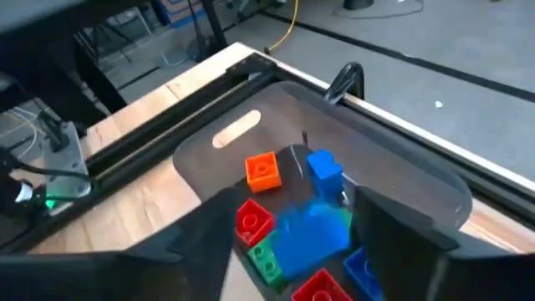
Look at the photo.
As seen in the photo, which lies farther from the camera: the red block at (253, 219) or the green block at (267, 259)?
The red block.
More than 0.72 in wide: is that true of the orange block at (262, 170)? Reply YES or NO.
YES.
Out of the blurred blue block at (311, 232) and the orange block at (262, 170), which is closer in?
The blurred blue block.
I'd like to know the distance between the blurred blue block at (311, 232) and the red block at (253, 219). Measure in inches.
About 2 in.
